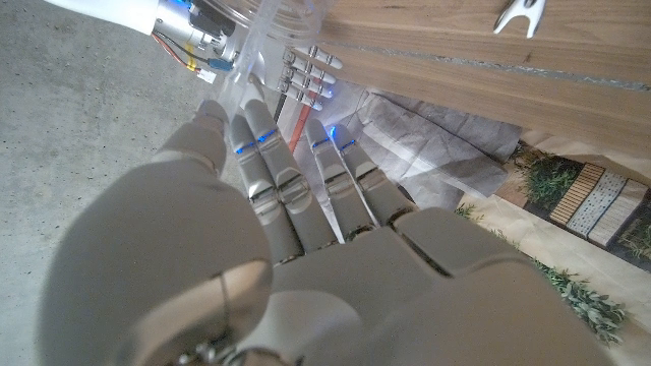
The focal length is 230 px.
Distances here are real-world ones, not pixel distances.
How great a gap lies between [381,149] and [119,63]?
0.716 m

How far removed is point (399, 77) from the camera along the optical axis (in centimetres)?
53.3

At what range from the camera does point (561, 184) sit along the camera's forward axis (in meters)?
0.462

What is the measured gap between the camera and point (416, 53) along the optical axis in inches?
15.37

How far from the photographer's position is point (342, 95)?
0.786 metres

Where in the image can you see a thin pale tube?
(252, 43)

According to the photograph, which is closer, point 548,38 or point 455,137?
point 548,38

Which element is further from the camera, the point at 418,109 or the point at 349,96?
the point at 349,96

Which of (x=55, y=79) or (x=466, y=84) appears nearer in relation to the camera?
(x=466, y=84)

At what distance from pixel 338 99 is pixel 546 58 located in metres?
0.580

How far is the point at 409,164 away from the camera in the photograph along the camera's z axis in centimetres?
66.3

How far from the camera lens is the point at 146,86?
2.046 ft

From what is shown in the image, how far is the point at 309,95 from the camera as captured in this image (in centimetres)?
41.2

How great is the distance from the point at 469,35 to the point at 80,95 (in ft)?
2.603

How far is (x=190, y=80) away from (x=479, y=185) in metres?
0.843

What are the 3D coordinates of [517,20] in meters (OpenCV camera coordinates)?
(0.203, -0.159, 0.235)

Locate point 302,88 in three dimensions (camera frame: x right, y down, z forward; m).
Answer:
(-0.031, -0.159, 0.396)

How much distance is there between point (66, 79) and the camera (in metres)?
0.511
